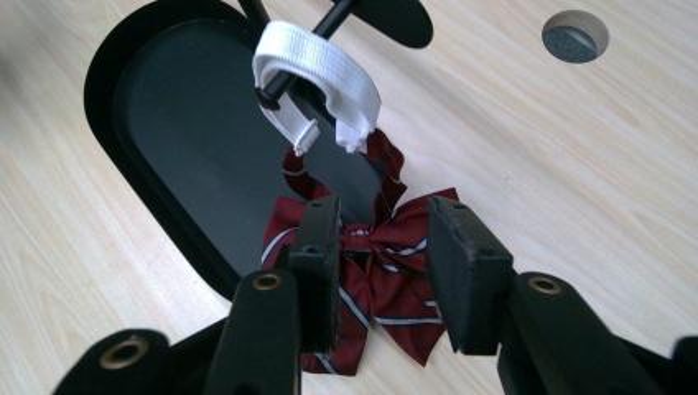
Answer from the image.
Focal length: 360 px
Is a strap in the frame?
Answer: Yes
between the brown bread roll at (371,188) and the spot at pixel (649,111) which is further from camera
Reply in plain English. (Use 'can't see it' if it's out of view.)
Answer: can't see it
Give the pixel coordinates of a bow. (Use 'can't see it' if it's out of view.)
Answer: (362,272)
Need to know if the spot at pixel (259,288) is further from the camera than the spot at pixel (463,50).
Answer: No
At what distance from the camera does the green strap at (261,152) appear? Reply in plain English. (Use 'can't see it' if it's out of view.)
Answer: can't see it
